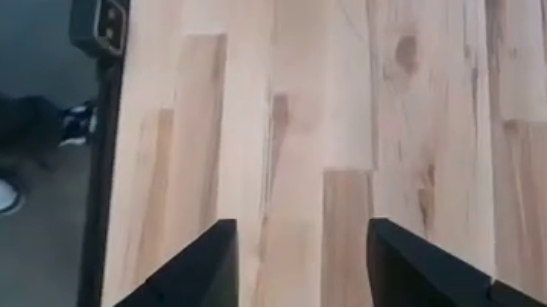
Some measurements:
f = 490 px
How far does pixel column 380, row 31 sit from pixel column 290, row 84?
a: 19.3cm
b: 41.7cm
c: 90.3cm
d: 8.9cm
d
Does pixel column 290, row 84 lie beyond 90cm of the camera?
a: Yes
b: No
b
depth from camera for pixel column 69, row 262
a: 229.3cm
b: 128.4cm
b
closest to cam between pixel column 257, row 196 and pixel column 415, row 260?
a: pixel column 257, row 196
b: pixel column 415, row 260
b
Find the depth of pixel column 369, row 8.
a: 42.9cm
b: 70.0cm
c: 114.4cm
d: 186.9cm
a
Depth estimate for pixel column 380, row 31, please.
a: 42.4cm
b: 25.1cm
a
